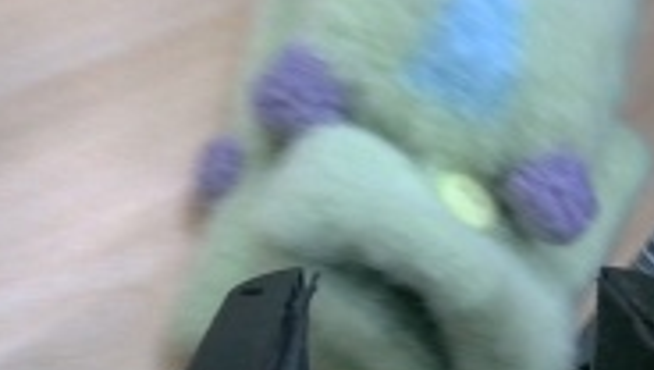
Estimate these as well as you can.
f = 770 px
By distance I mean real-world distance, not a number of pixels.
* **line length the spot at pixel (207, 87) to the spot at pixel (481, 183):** 6.8 centimeters
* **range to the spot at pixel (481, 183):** 13.0 centimeters
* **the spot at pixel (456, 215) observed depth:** 11.8 centimeters
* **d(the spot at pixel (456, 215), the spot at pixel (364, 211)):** 1.5 centimeters
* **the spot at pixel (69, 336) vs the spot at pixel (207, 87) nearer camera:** the spot at pixel (69, 336)
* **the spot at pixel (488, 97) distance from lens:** 13.3 centimeters
